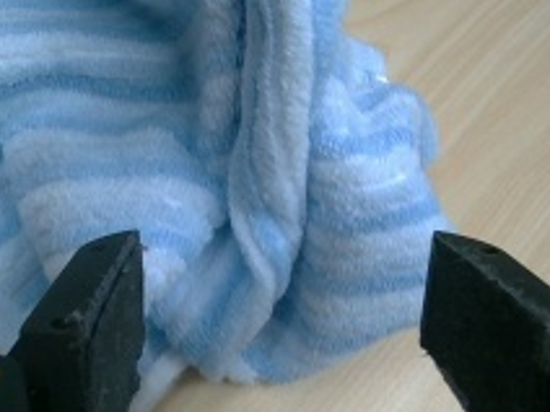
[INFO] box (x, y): Not in frame.
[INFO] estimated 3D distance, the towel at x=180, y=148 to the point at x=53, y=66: 0.05 m.
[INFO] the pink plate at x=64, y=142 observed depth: No pink plate visible.
